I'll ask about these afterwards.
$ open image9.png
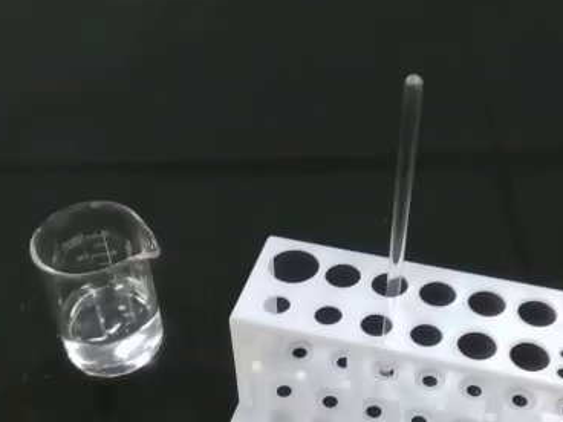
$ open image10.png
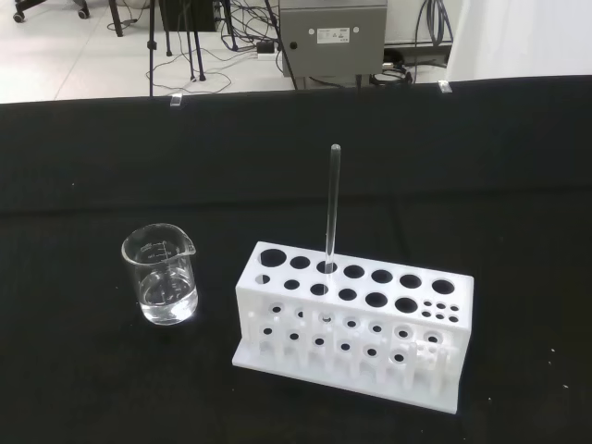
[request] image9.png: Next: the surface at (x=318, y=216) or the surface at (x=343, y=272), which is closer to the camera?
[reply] surface at (x=343, y=272)
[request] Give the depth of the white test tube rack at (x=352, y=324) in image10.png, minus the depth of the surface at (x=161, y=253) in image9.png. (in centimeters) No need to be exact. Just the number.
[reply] -15
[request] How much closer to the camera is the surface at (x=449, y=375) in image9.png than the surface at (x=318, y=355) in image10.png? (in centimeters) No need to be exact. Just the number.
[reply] 9
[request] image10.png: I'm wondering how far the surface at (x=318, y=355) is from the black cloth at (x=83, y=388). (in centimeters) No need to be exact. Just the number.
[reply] 24
